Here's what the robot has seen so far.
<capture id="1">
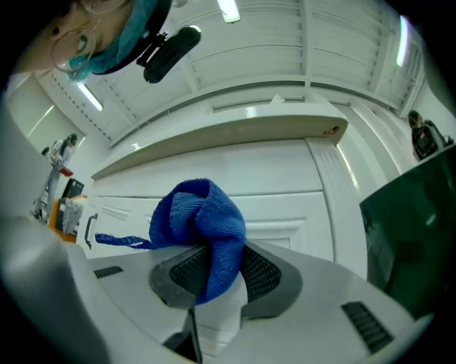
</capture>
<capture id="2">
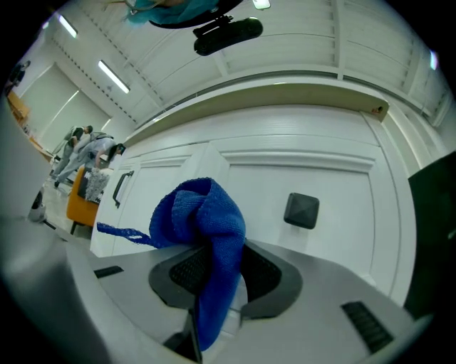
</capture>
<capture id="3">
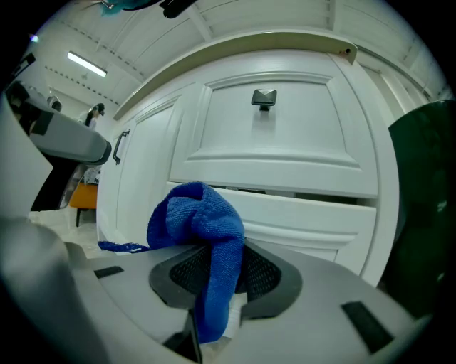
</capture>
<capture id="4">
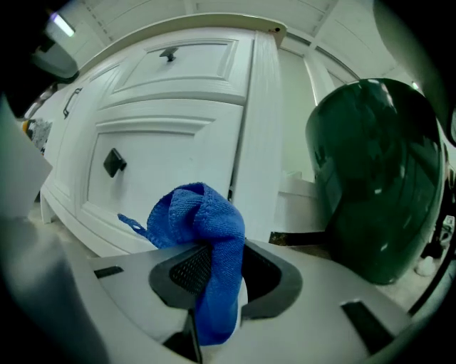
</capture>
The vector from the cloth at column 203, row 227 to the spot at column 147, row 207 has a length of 0.09 m.
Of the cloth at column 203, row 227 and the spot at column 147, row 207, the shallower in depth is the cloth at column 203, row 227.
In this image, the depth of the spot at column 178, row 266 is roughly 0.05 m.
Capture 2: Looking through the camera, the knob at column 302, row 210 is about 0.09 m away.
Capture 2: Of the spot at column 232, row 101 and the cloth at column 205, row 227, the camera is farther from the spot at column 232, row 101.
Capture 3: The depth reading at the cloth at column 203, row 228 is 0.08 m.
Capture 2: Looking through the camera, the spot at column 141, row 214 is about 0.19 m away.
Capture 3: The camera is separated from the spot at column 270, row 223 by 0.10 m.
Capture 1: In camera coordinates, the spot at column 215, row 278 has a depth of 0.08 m.
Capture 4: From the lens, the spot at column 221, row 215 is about 0.09 m away.
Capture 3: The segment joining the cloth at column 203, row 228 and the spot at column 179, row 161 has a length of 0.12 m.
